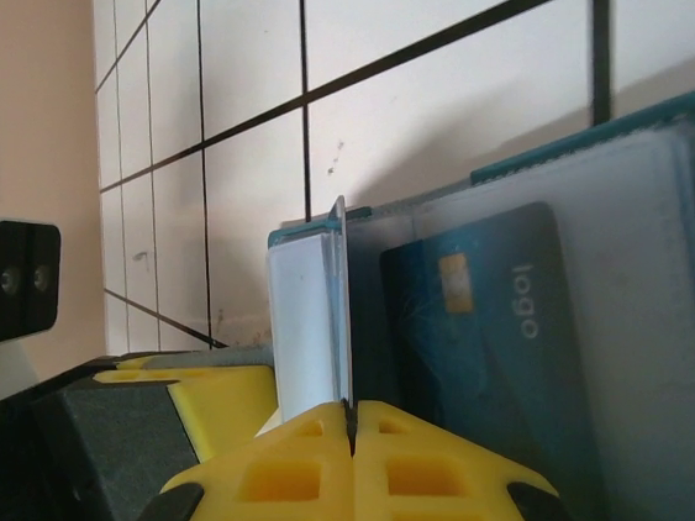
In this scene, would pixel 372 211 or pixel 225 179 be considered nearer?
pixel 372 211

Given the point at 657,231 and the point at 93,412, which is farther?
the point at 93,412

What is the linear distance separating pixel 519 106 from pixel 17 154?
22.59 inches

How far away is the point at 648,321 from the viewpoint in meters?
0.068

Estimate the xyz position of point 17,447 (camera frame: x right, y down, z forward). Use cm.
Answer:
(-10.3, 5.8, 15.0)

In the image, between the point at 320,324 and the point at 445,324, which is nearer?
the point at 445,324

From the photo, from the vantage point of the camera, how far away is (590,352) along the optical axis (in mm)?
74

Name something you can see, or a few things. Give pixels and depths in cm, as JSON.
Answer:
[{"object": "thin pale leaf", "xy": [306, 308], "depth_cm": 15.3}]

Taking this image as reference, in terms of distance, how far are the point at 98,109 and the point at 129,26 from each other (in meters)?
0.147

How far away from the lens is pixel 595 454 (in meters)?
0.075

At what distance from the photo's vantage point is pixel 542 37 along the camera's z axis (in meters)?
0.093

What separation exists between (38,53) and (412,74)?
1.839ft

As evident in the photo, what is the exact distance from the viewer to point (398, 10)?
125 mm

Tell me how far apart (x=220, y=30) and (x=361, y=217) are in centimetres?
14.3

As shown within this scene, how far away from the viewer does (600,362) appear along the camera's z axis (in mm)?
73

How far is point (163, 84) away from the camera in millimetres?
296

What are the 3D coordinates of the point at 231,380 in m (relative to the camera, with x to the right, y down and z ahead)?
(-0.040, 0.042, 0.169)

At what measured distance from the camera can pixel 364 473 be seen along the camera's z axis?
2.59 inches
